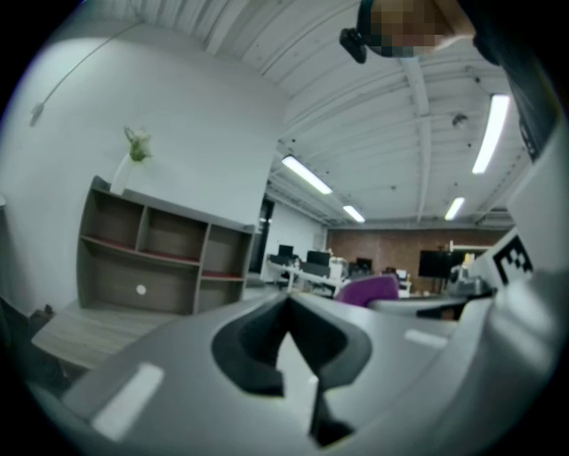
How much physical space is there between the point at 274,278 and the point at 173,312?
365.5 centimetres

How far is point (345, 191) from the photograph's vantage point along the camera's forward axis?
3137mm

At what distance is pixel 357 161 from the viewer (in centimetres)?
202.6

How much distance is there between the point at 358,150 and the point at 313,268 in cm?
228.9

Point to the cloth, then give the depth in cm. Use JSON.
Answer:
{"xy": [364, 289], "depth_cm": 12.7}

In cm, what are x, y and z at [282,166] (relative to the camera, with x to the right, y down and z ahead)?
(-6.5, -126.6, 258.6)

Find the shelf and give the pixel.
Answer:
[150, 257]

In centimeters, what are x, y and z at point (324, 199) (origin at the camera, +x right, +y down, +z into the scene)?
(113.6, -83.2, 381.6)

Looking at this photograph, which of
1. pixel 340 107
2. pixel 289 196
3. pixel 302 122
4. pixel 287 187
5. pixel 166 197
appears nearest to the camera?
pixel 166 197

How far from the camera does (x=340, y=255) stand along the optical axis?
5.062m

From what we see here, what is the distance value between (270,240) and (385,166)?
11.426ft

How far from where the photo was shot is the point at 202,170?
27.13 inches

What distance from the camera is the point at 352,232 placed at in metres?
4.927

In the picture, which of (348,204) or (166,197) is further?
(348,204)

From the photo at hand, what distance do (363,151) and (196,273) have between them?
2514 mm

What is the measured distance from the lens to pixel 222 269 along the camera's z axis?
774 millimetres

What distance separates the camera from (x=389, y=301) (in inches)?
4.00

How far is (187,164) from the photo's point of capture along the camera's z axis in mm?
628

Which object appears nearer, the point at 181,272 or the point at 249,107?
the point at 181,272
